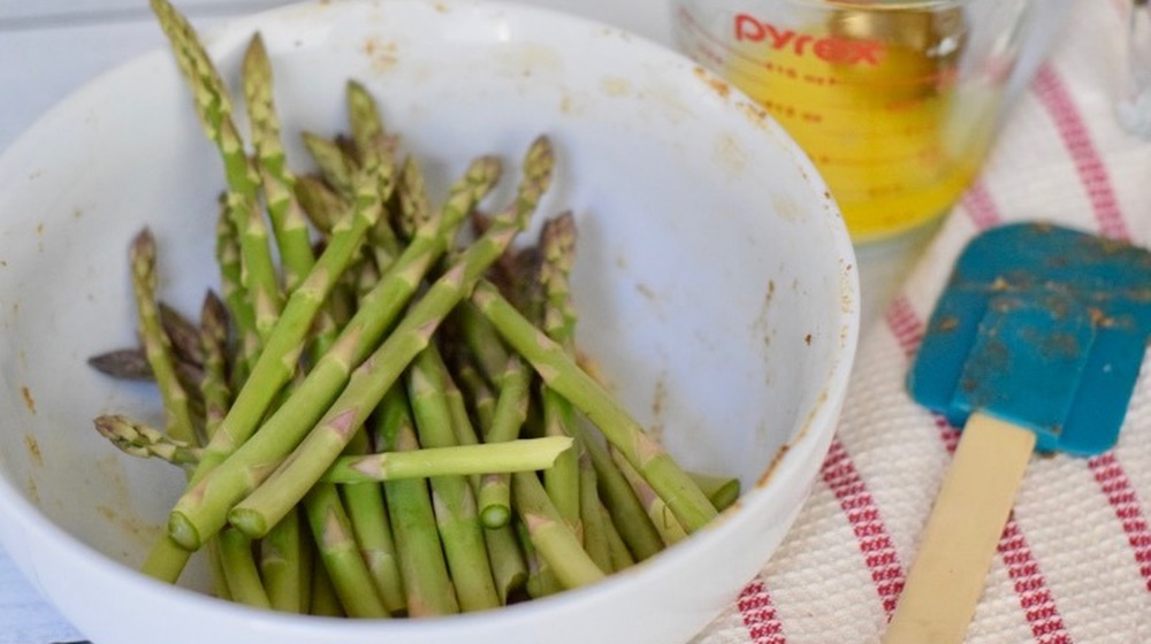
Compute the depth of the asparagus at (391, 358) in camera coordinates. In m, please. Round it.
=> Roughly 0.68 m.
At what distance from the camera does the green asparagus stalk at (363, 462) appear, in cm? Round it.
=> It's about 65 cm away.
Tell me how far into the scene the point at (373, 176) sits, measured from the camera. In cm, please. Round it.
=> Maybe 75 cm.
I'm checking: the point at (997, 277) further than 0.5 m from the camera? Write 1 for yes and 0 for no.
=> 1
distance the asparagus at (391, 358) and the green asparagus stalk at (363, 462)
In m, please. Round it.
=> ~0.04 m
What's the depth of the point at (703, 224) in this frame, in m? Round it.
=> The camera is 0.75 m from the point at (703, 224).
